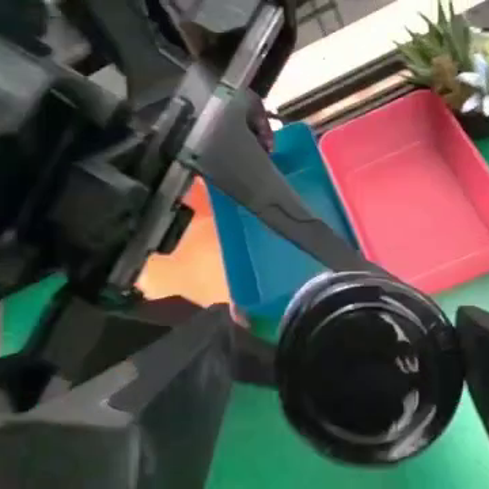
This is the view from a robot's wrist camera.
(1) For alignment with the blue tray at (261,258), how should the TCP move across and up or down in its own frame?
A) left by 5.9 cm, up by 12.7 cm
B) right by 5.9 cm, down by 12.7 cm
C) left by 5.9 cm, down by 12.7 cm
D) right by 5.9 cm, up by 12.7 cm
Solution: C
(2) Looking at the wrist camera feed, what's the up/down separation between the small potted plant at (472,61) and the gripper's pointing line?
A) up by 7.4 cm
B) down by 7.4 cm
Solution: A
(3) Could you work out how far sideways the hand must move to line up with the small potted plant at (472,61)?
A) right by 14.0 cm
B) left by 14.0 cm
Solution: A
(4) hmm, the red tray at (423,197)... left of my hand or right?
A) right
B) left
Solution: A
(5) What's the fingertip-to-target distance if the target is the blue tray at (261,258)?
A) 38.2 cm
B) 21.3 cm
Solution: A
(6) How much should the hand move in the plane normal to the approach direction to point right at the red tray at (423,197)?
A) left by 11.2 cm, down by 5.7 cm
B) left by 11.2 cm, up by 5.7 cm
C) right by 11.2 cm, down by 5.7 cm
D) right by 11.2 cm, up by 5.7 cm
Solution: C
